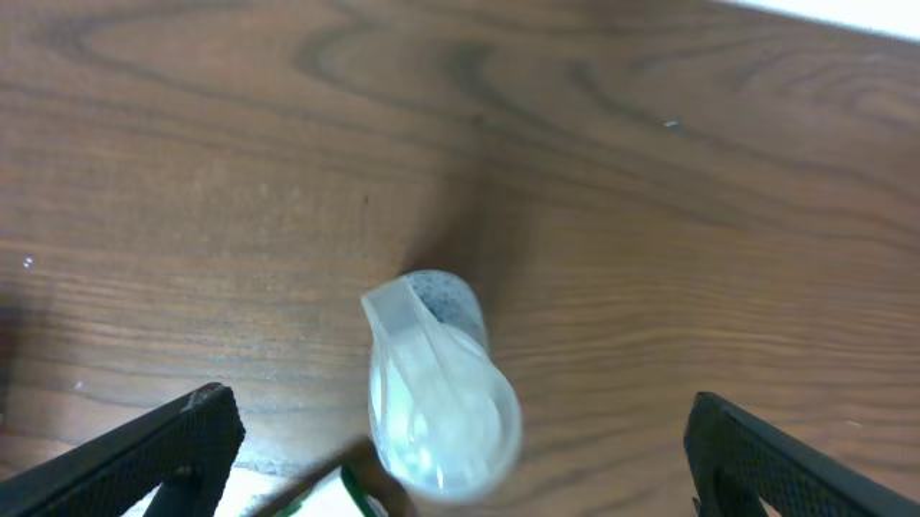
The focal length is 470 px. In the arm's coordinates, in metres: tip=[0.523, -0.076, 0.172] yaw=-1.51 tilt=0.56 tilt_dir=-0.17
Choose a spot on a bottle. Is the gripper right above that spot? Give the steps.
Bottle: at (446, 408)
Where the gripper would land: (445, 410)
Gap right in the image ≈ 0.000 m
Gap up in the image ≈ 0.000 m
Image right, in the arm's axes = (cos(yaw), sin(yaw)) = (cos(-1.51), sin(-1.51)) = (0.061, -0.998)
Image up, in the arm's axes = (-sin(yaw), cos(yaw)) = (0.998, 0.061)
Move = gap right × image right + gap up × image up = 0.000 × (0.061, -0.998) + 0.000 × (0.998, 0.061) = (0.000, 0.000) m
New position = tip + move = (0.523, -0.076) + (0.000, 0.000) = (0.523, -0.076) m
Length of the move = √(0.000² + 0.000²) = 0.000 m
Lined up (within 0.02 m)? 0.000 < 0.02, so yes
